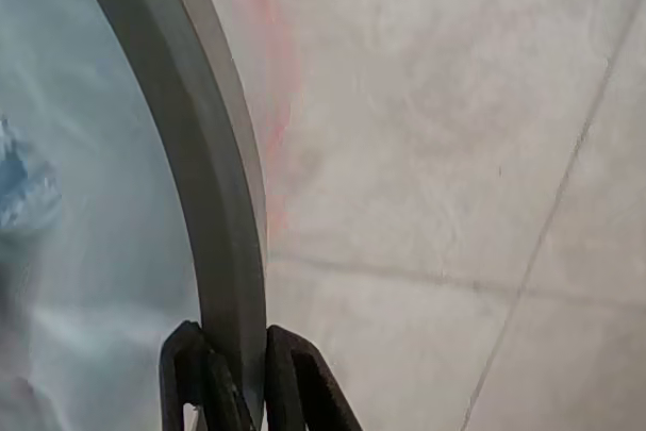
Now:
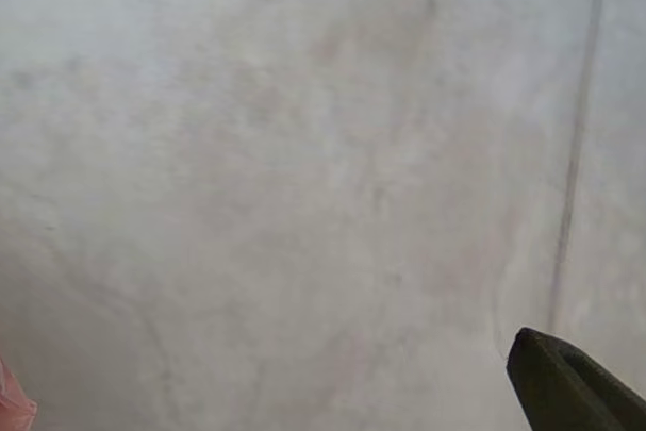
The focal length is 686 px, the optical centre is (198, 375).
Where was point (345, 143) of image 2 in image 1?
out of view
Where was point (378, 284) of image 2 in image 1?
out of view
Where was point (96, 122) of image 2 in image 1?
out of view
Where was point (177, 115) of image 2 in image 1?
out of view
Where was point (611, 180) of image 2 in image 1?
out of view
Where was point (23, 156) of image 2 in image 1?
out of view
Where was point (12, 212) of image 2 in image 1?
out of view
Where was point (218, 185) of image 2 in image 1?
out of view
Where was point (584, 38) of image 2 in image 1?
out of view
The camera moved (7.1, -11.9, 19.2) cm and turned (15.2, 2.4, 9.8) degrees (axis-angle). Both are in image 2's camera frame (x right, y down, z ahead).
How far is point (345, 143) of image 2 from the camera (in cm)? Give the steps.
In image 1: out of view, so can't triangulate
Depth by eye ≈ 24.0 cm
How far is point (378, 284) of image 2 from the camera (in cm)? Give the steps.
In image 1: out of view, so can't triangulate
Depth by eye ≈ 25.7 cm
